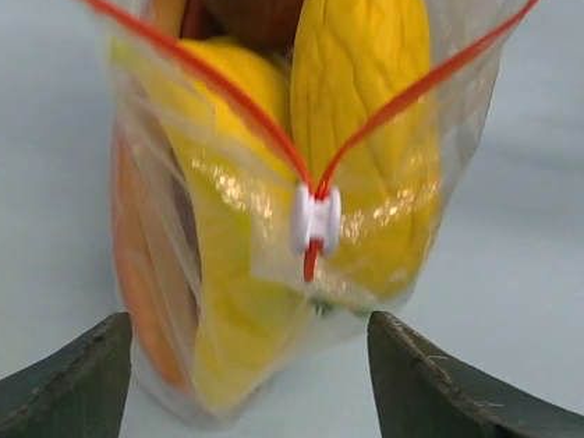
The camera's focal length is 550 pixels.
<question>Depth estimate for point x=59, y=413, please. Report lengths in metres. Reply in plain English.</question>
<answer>Maybe 0.090 metres.</answer>
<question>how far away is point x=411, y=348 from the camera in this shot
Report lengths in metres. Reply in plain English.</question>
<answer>It's about 0.116 metres away.</answer>
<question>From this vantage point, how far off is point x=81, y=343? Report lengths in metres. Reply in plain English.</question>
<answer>Depth: 0.116 metres.</answer>
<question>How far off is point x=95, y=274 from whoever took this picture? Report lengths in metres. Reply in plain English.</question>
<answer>The camera is 0.324 metres from point x=95, y=274.</answer>
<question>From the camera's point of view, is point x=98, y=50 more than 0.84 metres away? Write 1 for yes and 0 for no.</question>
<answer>0</answer>
